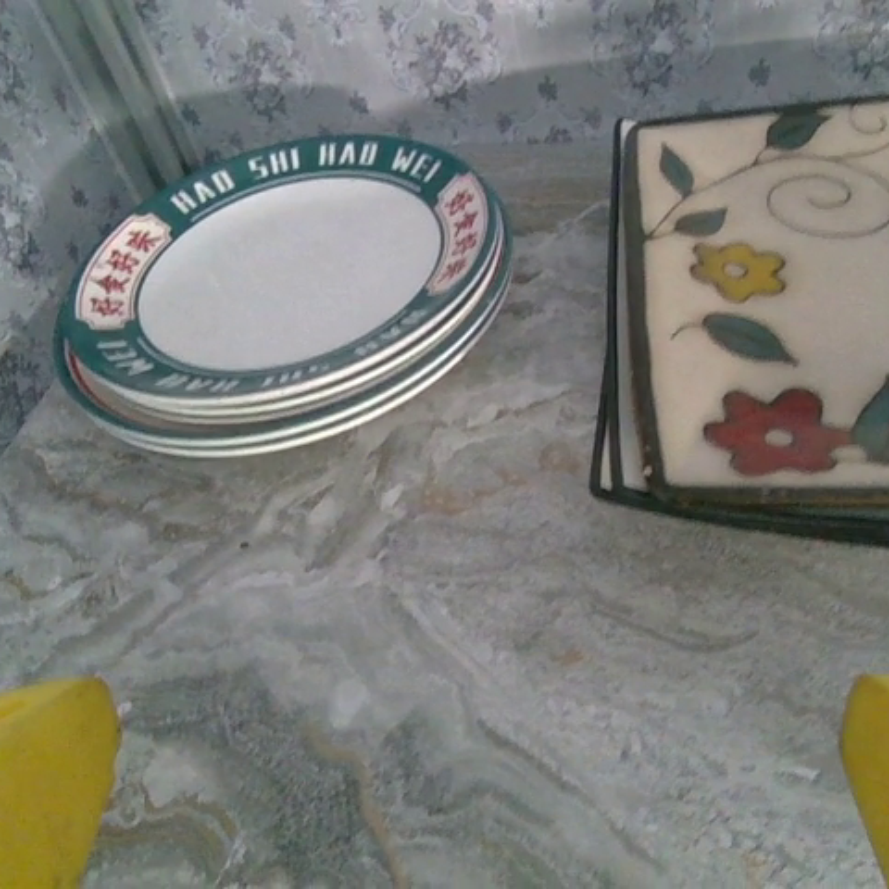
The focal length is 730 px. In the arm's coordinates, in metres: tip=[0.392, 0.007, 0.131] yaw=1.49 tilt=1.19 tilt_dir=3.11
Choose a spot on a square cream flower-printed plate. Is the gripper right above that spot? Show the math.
Square cream flower-printed plate: pixel (838, 263)
Going straight down, the gripper lands: below the picture
Error right in the picture ≈ 0.120 m
Error up in the picture ≈ 0.185 m
Picture right, in the arm's axes = (cos(yaw), sin(yaw)) = (cos(1.49), sin(1.49)) = (0.081, 0.997)
Picture up, in the arm's axes = (-sin(yaw), cos(yaw)) = (-0.997, 0.081)
Move = error right × picture right + error up × picture up = 0.120 × (0.081, 0.997) + 0.185 × (-0.997, 0.081) = (-0.175, 0.135) m
Target = tip + move = (0.392, 0.007) + (-0.175, 0.135) = (0.217, 0.142) m
Length of the move = √((-0.175)² + 0.135²) = 0.221 m
Lined up (within 0.02 m)? 0.221 ≥ 0.02, so no
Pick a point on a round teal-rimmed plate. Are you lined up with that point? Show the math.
Round teal-rimmed plate: pixel (265, 276)
Going straight down, the gripper lands: below the picture
Error right in the picture ≈ -0.101 m
Error up in the picture ≈ 0.228 m
Picture right, in the arm's axes = (cos(yaw), sin(yaw)) = (cos(1.49), sin(1.49)) = (0.081, 0.997)
Picture up, in the arm's axes = (-sin(yaw), cos(yaw)) = (-0.997, 0.081)
Move = error right × picture right + error up × picture up = -0.101 × (0.081, 0.997) + 0.228 × (-0.997, 0.081) = (-0.235, -0.082) m
Target = tip + move = (0.392, 0.007) + (-0.235, -0.082) = (0.157, -0.075) m
Length of the move = √((-0.235)² + (-0.082)²) = 0.249 m
Lined up (within 0.02 m)? 0.249 ≥ 0.02, so no
